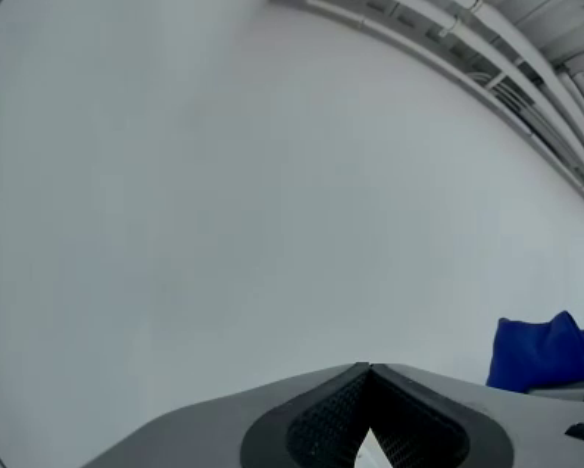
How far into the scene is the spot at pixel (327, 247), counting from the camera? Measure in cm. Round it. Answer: 87 centimetres
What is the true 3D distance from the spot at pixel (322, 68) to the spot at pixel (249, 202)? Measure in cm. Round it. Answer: 79 centimetres
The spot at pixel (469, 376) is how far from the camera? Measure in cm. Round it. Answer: 84 centimetres
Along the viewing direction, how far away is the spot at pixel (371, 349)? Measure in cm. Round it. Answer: 82 centimetres
